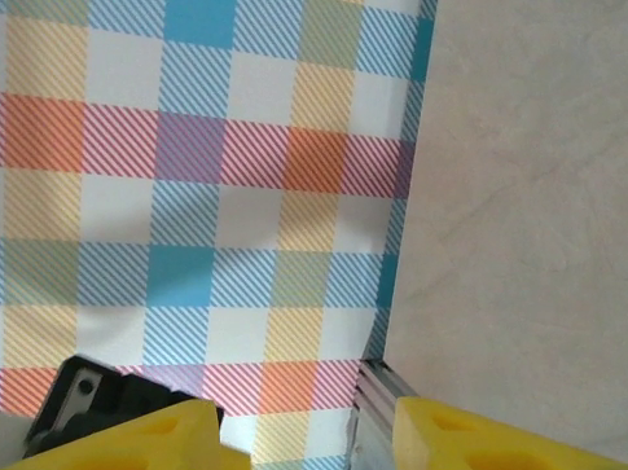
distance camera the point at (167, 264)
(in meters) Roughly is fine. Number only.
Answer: 0.68
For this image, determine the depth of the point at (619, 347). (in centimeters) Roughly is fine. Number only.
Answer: 40
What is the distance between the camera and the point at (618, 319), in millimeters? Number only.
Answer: 401
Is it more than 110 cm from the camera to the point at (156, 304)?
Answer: nope
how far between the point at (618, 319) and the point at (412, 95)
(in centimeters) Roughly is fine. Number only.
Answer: 45
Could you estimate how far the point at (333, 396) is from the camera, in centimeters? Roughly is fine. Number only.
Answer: 81
